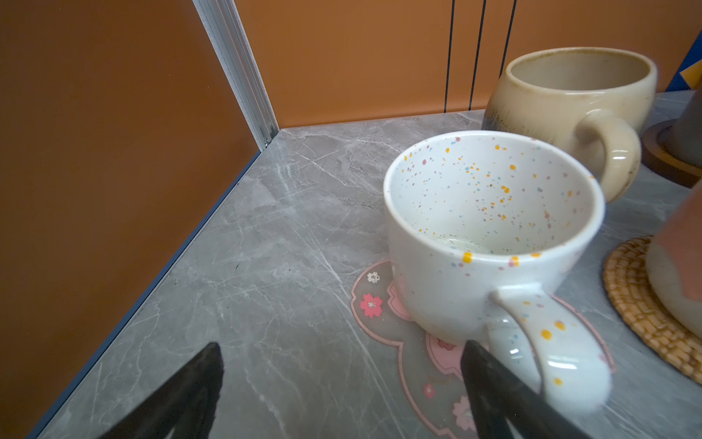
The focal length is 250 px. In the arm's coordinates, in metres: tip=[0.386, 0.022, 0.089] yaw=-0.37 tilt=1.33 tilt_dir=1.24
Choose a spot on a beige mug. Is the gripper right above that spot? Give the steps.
Beige mug: pixel (571, 96)
Where the gripper would land: (365, 410)
Error right in the picture ≈ 0.154 m
Error up in the picture ≈ 0.128 m
Picture right, in the arm's axes = (cos(yaw), sin(yaw)) = (cos(-0.37), sin(-0.37)) = (0.932, -0.362)
Picture up, in the arm's axes = (-sin(yaw), cos(yaw)) = (0.362, 0.932)
Move = error right · picture right + error up · picture up = 0.154 · (0.932, -0.362) + 0.128 · (0.362, 0.932) = (0.190, 0.064) m
Goal = tip + move = (0.386, 0.022) + (0.190, 0.064) = (0.576, 0.086) m
Length of the move = √(0.190² + 0.064²) = 0.200 m
Lined up (within 0.02 m)? 0.200 ≥ 0.02, so no
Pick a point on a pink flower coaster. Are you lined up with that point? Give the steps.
Pink flower coaster: pixel (427, 357)
Where the gripper would land: (365, 410)
Error right in the picture ≈ 0.041 m
Error up in the picture ≈ 0.024 m
Picture right, in the arm's axes = (cos(yaw), sin(yaw)) = (cos(-0.37), sin(-0.37)) = (0.932, -0.362)
Picture up, in the arm's axes = (-sin(yaw), cos(yaw)) = (0.362, 0.932)
Move = error right · picture right + error up · picture up = 0.041 · (0.932, -0.362) + 0.024 · (0.362, 0.932) = (0.047, 0.008) m
Goal = tip + move = (0.386, 0.022) + (0.047, 0.008) = (0.433, 0.030) m
Length of the move = √(0.047² + 0.008²) = 0.048 m
Lined up (within 0.02 m)? 0.048 ≥ 0.02, so no
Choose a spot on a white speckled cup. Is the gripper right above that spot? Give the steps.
White speckled cup: pixel (495, 205)
Where the gripper would land: (365, 410)
Error right in the picture ≈ 0.098 m
Error up in the picture ≈ 0.087 m
Picture right, in the arm's axes = (cos(yaw), sin(yaw)) = (cos(-0.37), sin(-0.37)) = (0.932, -0.362)
Picture up, in the arm's axes = (-sin(yaw), cos(yaw)) = (0.362, 0.932)
Move = error right · picture right + error up · picture up = 0.098 · (0.932, -0.362) + 0.087 · (0.362, 0.932) = (0.123, 0.046) m
Goal = tip + move = (0.386, 0.022) + (0.123, 0.046) = (0.509, 0.068) m
Length of the move = √(0.123² + 0.046²) = 0.131 m
Lined up (within 0.02 m)? 0.131 ≥ 0.02, so no
